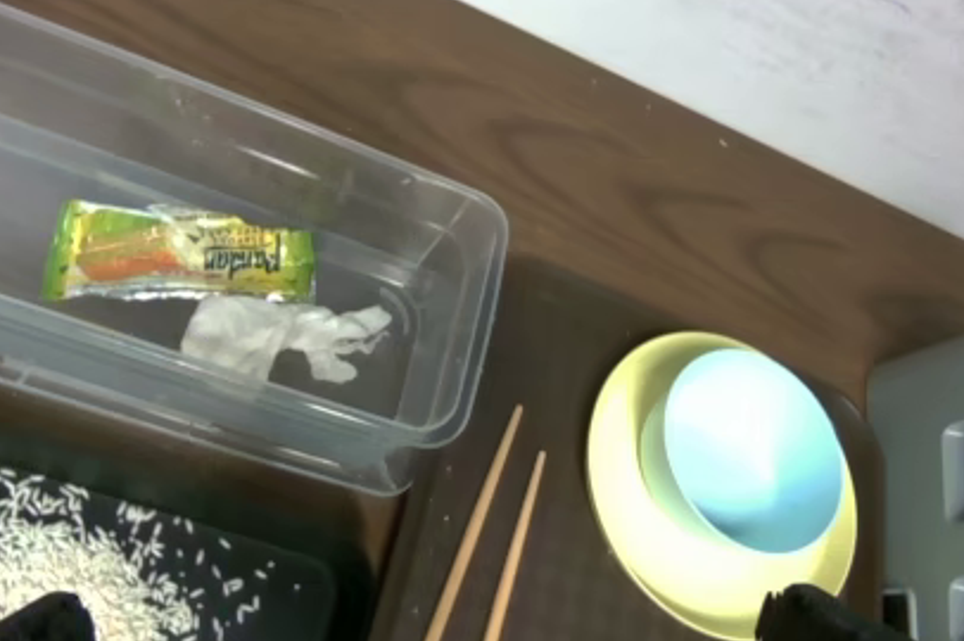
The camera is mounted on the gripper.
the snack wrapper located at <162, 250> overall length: 133 millimetres
